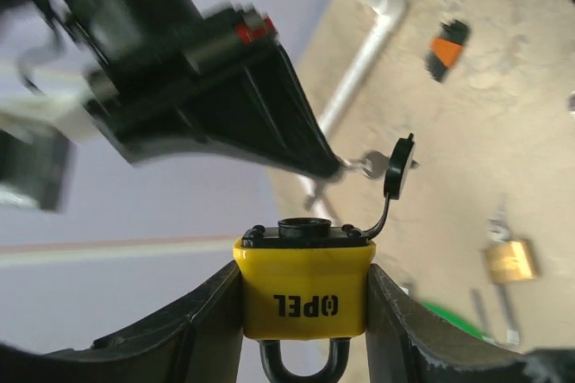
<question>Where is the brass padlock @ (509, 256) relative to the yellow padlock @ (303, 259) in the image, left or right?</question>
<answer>right</answer>
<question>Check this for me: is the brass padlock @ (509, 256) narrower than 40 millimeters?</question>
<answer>no</answer>
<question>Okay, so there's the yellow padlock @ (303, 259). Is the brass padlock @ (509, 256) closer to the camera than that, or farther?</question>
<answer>farther</answer>
